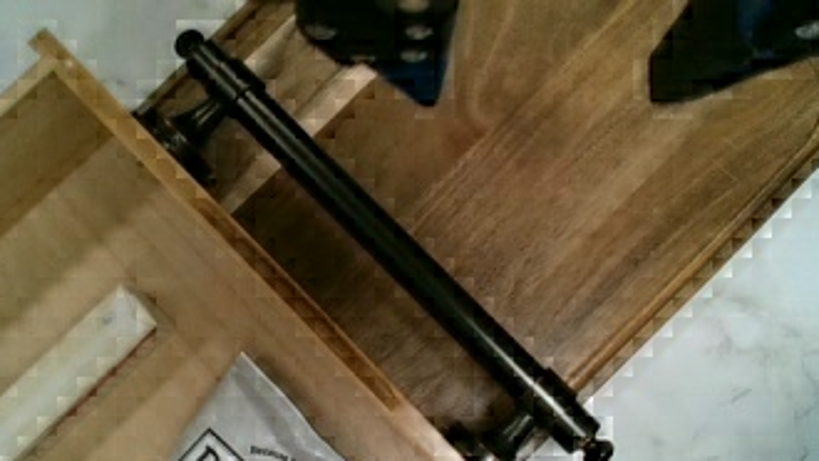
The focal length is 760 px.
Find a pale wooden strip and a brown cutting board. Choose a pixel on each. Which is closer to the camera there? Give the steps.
Pale wooden strip: at (55, 377), depth ≈ 39.8 cm
Brown cutting board: at (616, 187), depth ≈ 44.5 cm
Compare the depths: 39.8 < 44.5
Answer: pale wooden strip
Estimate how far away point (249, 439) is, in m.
0.397
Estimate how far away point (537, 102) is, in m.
0.455
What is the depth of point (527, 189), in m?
0.448
